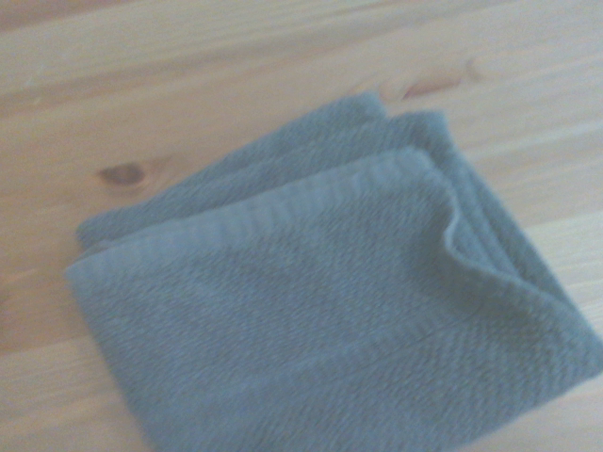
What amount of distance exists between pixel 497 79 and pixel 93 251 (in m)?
0.244

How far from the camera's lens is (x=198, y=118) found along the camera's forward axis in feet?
1.077

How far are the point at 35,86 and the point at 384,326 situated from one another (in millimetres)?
243

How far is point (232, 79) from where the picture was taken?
0.333 m

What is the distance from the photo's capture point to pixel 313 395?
0.280 meters

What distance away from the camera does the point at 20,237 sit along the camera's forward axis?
0.315 m

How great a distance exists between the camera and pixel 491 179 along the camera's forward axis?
31.6cm

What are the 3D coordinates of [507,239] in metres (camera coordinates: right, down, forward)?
(0.112, 0.004, 0.307)

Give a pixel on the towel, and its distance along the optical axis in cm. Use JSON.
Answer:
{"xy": [330, 312], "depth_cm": 29.2}

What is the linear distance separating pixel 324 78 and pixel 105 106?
12.8cm

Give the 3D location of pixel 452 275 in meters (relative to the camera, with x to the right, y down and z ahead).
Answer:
(0.080, 0.022, 0.296)

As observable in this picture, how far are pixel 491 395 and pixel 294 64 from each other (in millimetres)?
209

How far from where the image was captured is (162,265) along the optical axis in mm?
296

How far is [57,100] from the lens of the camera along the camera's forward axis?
33.4 centimetres

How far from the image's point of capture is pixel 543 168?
1.039 feet
